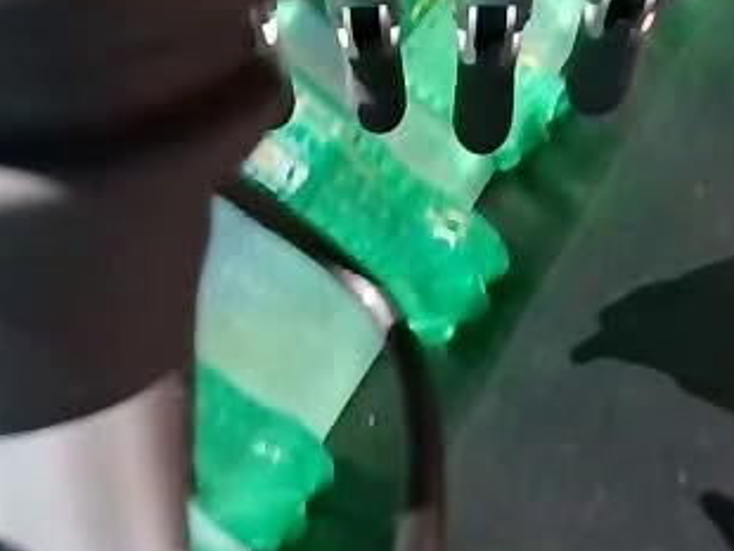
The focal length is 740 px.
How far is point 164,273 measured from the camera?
0.061 meters

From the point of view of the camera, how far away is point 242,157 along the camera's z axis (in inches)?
2.45

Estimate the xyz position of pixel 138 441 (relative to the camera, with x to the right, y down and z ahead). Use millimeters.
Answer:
(-21, 15, 67)

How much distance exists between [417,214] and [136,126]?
0.266 metres

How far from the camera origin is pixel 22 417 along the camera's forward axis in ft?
0.201

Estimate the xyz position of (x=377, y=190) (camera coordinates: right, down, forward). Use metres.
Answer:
(0.005, -0.036, 0.314)

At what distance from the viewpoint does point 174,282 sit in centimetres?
6.2

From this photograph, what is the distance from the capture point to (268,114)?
63 mm

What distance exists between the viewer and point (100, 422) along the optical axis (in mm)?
64

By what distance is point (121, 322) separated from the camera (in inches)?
2.38

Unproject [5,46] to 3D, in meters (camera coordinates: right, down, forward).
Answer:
(-0.022, -0.014, 0.046)

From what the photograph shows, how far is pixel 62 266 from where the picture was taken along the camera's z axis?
55 mm

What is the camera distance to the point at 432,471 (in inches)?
4.27
